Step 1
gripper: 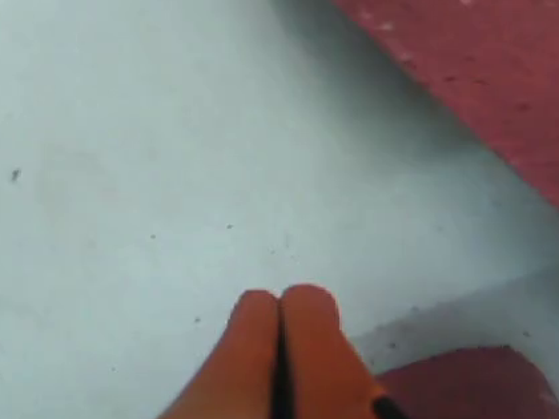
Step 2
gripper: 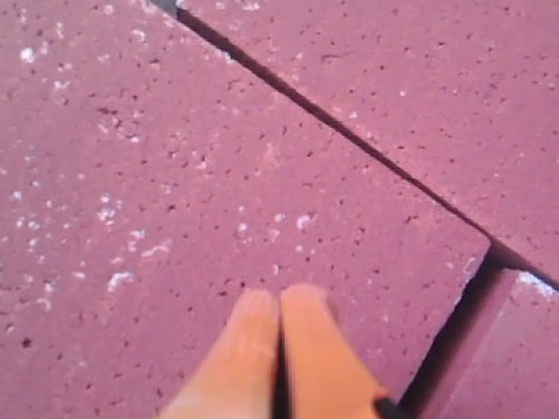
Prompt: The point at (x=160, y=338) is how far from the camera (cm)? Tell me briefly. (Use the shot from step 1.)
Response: Approximately 22.4 centimeters.

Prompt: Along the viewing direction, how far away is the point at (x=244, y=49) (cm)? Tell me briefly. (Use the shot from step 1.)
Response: Somewhere near 18.6 centimeters.

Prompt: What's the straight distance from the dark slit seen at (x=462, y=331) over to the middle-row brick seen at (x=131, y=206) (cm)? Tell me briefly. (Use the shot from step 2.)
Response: Best guess: 9.9 centimeters.

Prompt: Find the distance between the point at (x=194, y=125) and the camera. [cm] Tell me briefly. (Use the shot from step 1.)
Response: That's 19.7 centimeters.

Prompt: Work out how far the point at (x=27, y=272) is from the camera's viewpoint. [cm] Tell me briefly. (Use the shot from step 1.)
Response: Close to 22.4 centimeters.

